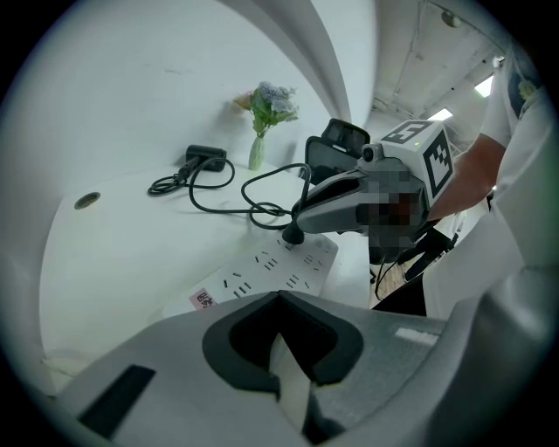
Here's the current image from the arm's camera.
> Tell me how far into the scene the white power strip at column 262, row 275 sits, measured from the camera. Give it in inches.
5 inches or so.
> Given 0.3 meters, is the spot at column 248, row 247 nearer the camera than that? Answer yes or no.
Yes
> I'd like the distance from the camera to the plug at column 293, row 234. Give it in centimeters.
16 centimeters.
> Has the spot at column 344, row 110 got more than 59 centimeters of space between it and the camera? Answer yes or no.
Yes
